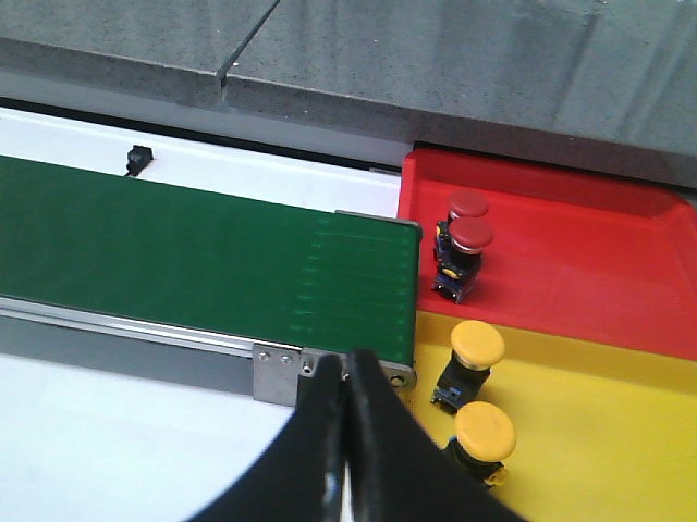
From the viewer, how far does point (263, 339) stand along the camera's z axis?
367mm

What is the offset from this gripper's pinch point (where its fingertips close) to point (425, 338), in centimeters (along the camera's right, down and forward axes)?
(6.7, 4.6, 34.8)

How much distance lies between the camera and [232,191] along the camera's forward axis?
1.962ft

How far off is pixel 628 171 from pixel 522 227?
0.13 m

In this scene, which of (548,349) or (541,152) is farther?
(541,152)

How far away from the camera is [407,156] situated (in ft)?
2.05

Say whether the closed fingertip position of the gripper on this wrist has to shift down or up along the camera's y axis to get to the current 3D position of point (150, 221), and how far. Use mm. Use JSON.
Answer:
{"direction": "up", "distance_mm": 54}

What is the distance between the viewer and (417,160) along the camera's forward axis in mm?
625

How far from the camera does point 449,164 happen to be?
0.62 m

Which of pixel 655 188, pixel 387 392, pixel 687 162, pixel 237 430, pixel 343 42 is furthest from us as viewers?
pixel 343 42

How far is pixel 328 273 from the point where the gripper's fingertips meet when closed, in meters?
0.30

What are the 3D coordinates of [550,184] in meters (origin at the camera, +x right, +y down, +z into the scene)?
(0.236, -0.074, 0.619)

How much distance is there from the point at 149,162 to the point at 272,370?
13.68 inches

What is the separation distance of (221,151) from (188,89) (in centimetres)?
8.1

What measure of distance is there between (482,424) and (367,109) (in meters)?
0.37

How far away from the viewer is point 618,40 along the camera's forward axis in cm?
80.0

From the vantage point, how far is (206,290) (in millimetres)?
392

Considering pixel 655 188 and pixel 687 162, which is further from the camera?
pixel 655 188

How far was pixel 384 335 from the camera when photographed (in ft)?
1.25

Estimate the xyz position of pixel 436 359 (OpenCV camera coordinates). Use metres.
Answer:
(0.077, 0.094, 0.455)

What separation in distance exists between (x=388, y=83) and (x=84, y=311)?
408mm

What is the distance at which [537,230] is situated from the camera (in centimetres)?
59.3

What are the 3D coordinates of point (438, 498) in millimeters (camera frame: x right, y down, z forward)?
(11, 30, 65)

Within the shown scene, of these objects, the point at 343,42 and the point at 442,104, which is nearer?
the point at 442,104

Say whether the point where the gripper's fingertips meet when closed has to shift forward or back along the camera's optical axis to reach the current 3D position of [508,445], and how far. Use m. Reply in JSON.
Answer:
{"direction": "forward", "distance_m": 0.206}

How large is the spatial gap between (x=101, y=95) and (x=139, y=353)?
35.8 centimetres

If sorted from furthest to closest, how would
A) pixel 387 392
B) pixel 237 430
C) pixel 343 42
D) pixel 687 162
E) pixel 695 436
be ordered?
pixel 343 42 → pixel 687 162 → pixel 695 436 → pixel 237 430 → pixel 387 392
